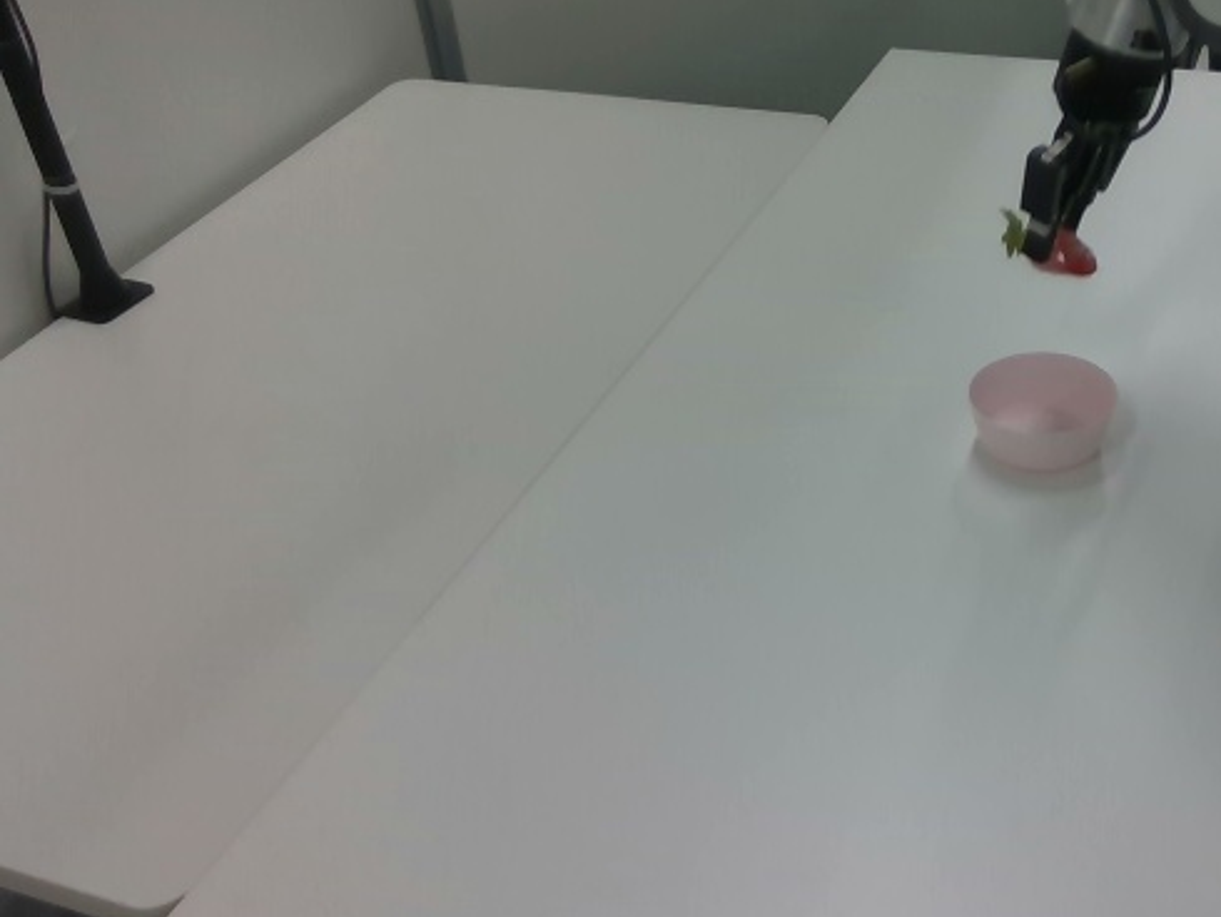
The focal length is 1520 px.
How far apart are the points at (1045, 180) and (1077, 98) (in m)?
0.06
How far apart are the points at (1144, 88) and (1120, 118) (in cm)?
2.7
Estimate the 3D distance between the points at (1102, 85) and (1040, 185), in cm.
8.3
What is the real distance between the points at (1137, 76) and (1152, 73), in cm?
1.3
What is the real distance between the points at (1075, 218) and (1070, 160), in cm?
8.5
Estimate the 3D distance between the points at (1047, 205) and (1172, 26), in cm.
15.3
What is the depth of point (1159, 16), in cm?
104.2
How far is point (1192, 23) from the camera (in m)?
0.95
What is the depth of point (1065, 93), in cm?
110.3
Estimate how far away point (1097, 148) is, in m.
1.12
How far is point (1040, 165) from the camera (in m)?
1.10
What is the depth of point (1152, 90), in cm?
109.6
